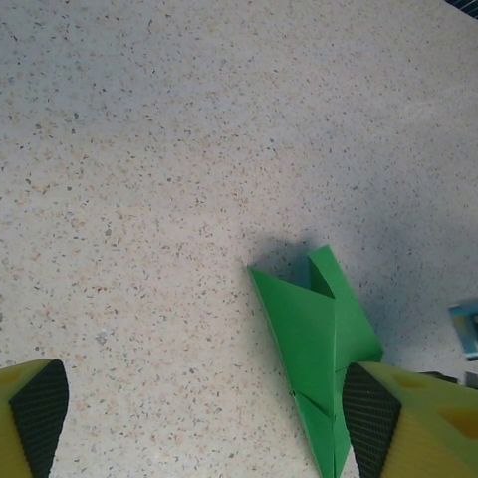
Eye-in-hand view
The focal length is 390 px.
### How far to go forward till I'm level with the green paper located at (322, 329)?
around 14.3 cm

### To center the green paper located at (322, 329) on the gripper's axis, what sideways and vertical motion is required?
8.1 cm to the right, then 10.4 cm down

